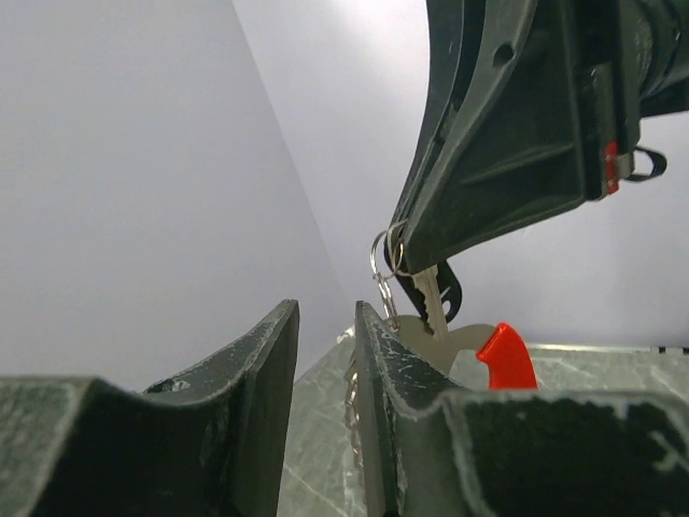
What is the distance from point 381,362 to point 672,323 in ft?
2.518

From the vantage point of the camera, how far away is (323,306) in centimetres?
100.7

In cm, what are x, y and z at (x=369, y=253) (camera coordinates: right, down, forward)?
(5.9, -1.8, 94.7)

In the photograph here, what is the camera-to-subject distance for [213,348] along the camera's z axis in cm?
78.0

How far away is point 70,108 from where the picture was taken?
0.617 metres

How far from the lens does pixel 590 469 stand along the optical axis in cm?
3.0

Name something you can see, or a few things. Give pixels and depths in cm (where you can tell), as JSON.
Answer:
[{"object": "red clip", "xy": [507, 360], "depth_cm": 18.3}, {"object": "toothed key", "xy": [431, 307], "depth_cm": 16.2}, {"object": "small silvery ring", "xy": [384, 252]}]

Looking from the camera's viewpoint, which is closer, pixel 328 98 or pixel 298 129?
pixel 328 98

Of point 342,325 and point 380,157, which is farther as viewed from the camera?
point 342,325

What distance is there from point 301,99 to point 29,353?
2.101 feet

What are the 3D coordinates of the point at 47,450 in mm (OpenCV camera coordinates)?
(-22, 14, 31)

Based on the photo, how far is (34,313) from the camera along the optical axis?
57.7 cm

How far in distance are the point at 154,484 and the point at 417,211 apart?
123 millimetres

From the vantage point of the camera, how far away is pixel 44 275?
587 millimetres

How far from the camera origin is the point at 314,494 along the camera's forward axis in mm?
614

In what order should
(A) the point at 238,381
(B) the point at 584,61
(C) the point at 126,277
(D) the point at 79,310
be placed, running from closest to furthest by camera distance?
(A) the point at 238,381, (B) the point at 584,61, (D) the point at 79,310, (C) the point at 126,277

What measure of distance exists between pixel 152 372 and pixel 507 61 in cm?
70.9

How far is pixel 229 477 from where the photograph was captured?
6.6 cm
